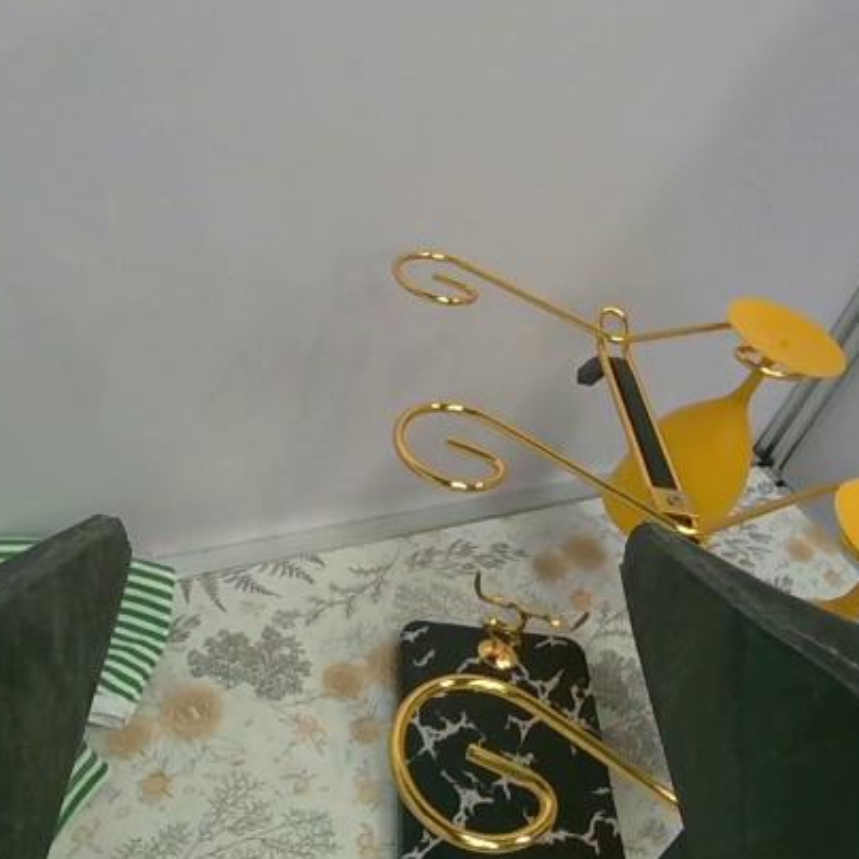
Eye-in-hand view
**How far left or right of the fingertips is the curled hook at (477,840) in centimetres? Answer in JSON. Positive means right.**
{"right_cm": 5.9}

**From this vantage point, how far off is the curled hook at (477,840) in centimetres? Answer in JSON.**
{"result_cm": 49.2}

